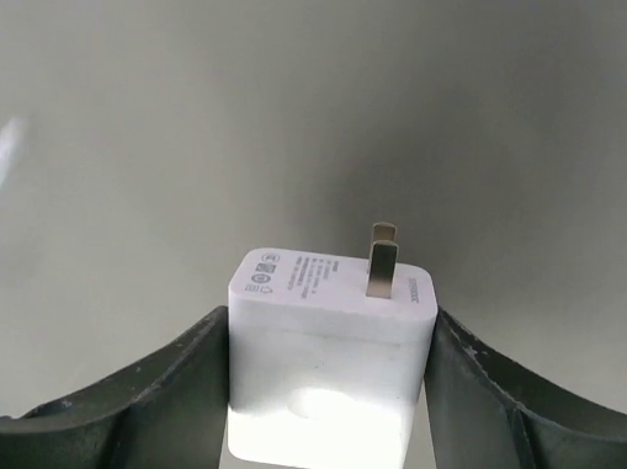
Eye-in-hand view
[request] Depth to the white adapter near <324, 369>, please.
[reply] 123 millimetres
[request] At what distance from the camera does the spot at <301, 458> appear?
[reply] 136 millimetres
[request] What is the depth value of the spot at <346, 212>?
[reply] 167 millimetres
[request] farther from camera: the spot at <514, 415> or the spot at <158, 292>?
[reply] the spot at <158, 292>
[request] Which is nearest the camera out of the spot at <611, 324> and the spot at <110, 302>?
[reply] the spot at <611, 324>
